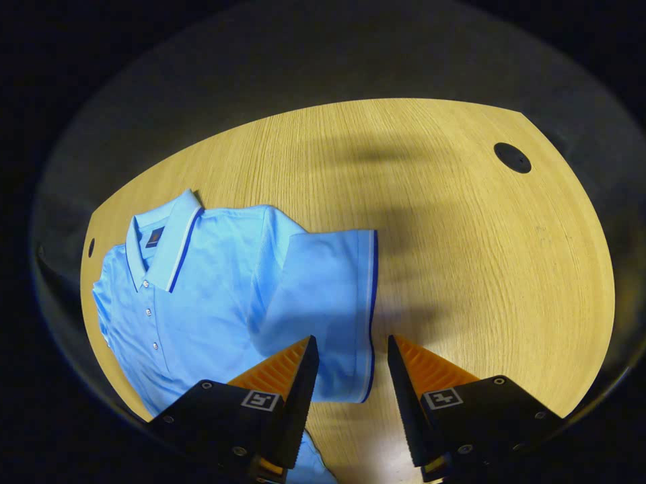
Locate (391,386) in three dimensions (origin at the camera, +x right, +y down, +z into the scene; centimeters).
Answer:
(4.5, 11.7, 11.4)

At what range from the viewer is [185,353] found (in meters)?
0.146

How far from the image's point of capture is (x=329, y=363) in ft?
0.409

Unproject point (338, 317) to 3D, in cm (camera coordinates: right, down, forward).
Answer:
(1.0, 5.7, 13.4)

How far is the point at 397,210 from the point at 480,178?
9.9 centimetres

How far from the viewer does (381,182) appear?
0.581ft

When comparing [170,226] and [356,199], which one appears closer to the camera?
[356,199]

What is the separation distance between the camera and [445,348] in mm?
117

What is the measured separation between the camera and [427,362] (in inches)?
3.43

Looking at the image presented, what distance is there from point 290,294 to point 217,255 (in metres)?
0.079

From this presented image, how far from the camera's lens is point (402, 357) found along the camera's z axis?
96mm

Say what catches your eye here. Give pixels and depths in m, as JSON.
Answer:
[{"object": "light blue polo shirt", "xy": [212, 282], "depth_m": 0.166}, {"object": "wooden desk", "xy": [488, 269], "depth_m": 0.129}]

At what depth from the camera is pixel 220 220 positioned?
7.43 inches

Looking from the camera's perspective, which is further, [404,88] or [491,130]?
[404,88]

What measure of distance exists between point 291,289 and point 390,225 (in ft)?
0.305

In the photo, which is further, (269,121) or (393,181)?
(269,121)

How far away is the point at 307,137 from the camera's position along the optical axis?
0.219 metres

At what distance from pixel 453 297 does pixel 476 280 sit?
2.5 centimetres
